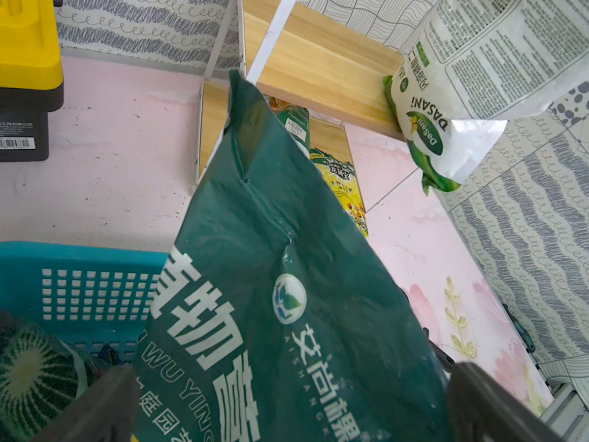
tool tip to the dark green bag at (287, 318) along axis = 3 centimeters
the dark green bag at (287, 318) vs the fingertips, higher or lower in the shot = higher
